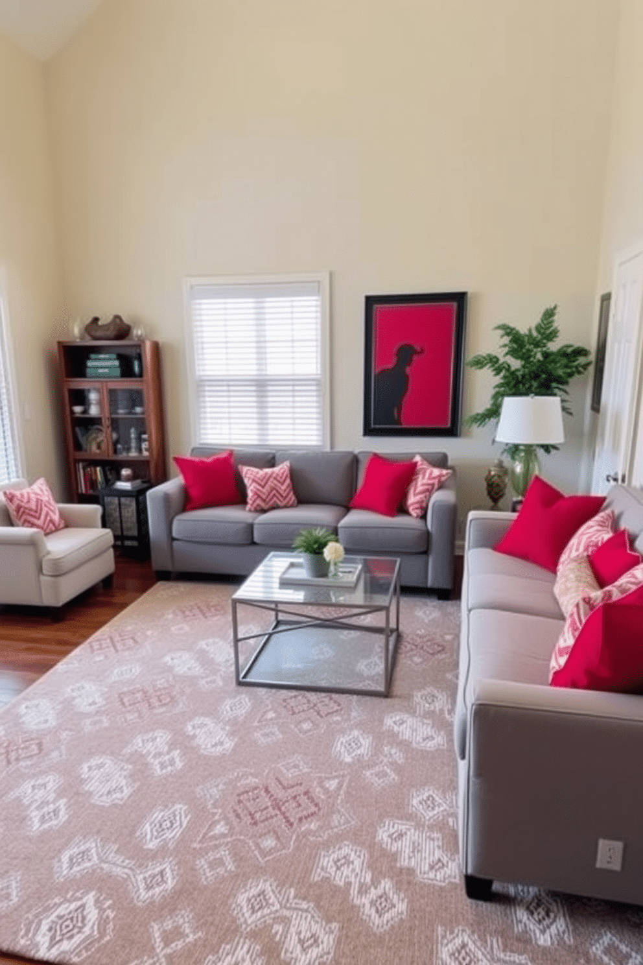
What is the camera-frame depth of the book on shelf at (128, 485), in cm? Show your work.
Edges: (112, 487), (149, 484)
Actual size across the view ≈ 29.9 cm
Size in the image = √((149 - 112)² + (487 - 484)²) = 37 px
Focal length ≈ 580 px
Distance = focal length × actual size / size in the image = 580 × 29.9 / 37 = 468.7 cm
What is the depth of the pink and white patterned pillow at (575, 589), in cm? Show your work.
Edges: (584, 555), (566, 617)
Actual size across the view ≈ 26.3 cm
Size in the image = √((584 - 566)² + (617 - 555)²) = 65 px
Distance = focal length × actual size / size in the image = 580 × 26.3 / 65 = 234.7 cm
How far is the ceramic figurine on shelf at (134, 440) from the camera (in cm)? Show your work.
Edges: (134, 426), (134, 455)
Actual size across the view ≈ 24.3 cm
Size in the image = 455 - 426 = 29 px
Distance = focal length × actual size / size in the image = 580 × 24.3 / 29 = 486.0 cm
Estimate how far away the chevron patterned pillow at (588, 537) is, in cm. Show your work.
Edges: (556, 566), (614, 514)
Actual size across the view ≈ 36.2 cm
Size in the image = √((614 - 556)² + (566 - 514)²) = 78 px
Distance = focal length × actual size / size in the image = 580 × 36.2 / 78 = 269.2 cm
